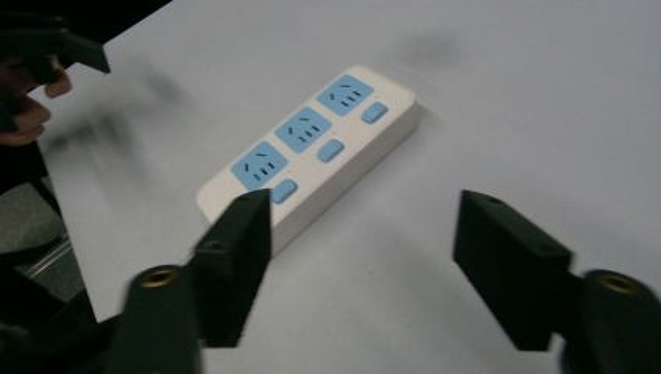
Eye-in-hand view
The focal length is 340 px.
**Question:** I'd like the distance from the camera to the spot at pixel (103,237). (Unit: centimeters)
**Answer:** 28.8

**Question:** the spot at pixel (166,137) or the spot at pixel (353,343) nearer to camera
**Answer:** spot at pixel (353,343)

**Question:** What's the 3D distance the spot at pixel (103,237) to the spot at pixel (77,50)? (Unit: centimeters)
**Answer:** 17.1

**Question:** what is distance of the spot at pixel (77,50) to the camera
(Unit: centimeters)
**Answer:** 30.3

**Question:** If you stretched a string from the spot at pixel (225,130) straight to the spot at pixel (166,137), how long would it be? (Unit: centimeters)
**Answer:** 6.9

